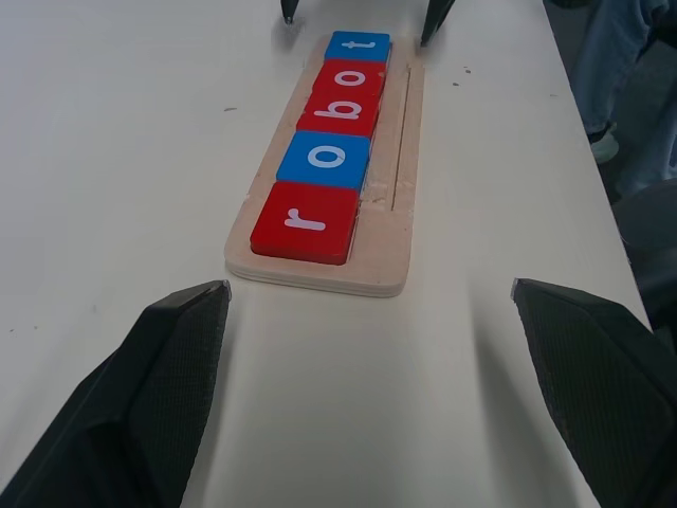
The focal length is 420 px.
The z-distance from the camera to the point at (461, 315) is 0.14 m.
The point at (544, 115) is at a depth of 0.22 m.
A string stretched from the point at (254, 433) to the point at (176, 359) would measure 0.06 m.
